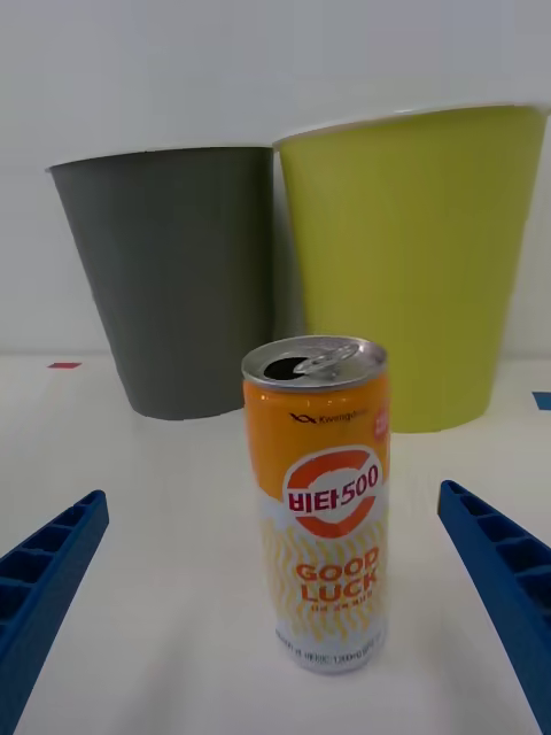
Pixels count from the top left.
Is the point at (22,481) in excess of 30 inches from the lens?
no
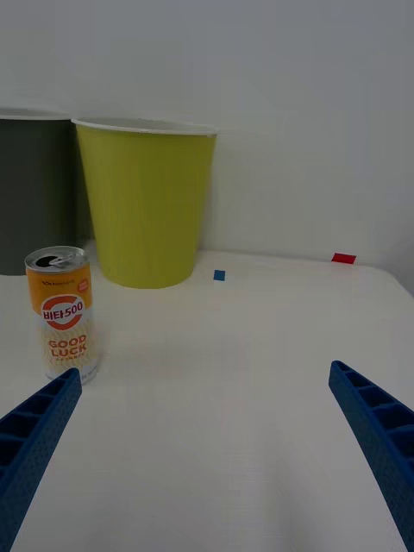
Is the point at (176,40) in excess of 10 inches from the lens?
yes
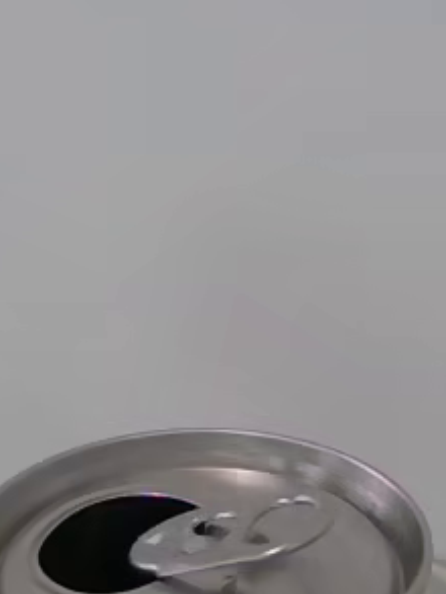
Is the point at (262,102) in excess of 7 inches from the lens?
yes
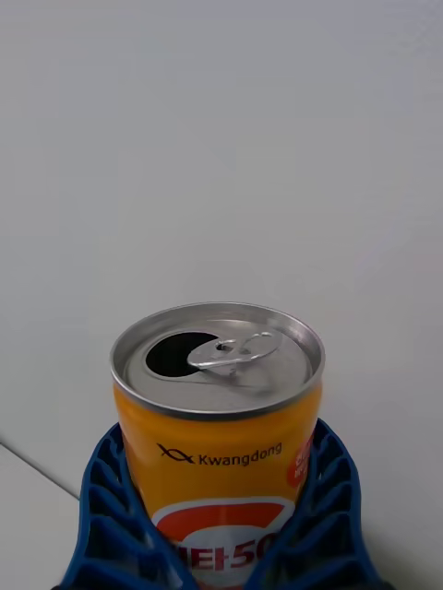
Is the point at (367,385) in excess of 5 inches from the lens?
yes
